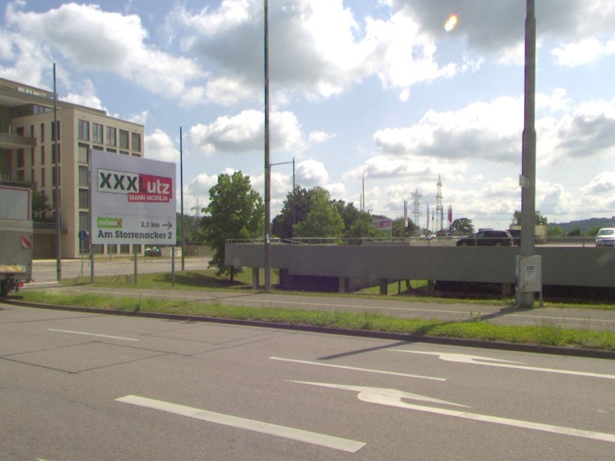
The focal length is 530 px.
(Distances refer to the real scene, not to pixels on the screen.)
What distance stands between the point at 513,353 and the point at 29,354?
25.5 ft

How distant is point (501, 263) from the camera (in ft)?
61.8

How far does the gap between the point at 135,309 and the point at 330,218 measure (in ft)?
125

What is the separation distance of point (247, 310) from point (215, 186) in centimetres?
2799

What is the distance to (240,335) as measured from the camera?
10297 mm

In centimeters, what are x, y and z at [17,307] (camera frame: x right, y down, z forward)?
(-910, 231, 1663)

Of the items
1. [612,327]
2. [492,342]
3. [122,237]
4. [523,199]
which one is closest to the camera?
[492,342]

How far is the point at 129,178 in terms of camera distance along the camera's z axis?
2630 centimetres

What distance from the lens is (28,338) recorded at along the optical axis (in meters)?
9.98

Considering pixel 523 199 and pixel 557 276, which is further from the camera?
pixel 557 276

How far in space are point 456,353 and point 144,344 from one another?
5.40 meters

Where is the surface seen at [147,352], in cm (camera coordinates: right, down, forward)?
(-259, 190, 845)

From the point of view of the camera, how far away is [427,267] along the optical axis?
2024cm

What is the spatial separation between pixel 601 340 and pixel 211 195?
3376cm

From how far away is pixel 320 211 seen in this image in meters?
52.4

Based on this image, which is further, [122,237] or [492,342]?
[122,237]

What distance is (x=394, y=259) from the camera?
20964 millimetres

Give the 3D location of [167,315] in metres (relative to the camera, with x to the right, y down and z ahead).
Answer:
(-3.58, 2.08, 13.44)

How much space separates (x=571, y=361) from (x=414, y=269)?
1273cm

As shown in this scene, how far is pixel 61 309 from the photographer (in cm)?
1566

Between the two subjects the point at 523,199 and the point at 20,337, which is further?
the point at 523,199

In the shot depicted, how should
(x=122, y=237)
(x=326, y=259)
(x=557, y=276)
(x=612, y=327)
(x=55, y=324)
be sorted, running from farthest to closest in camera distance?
1. (x=122, y=237)
2. (x=326, y=259)
3. (x=557, y=276)
4. (x=55, y=324)
5. (x=612, y=327)

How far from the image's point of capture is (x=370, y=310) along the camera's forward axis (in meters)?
13.0
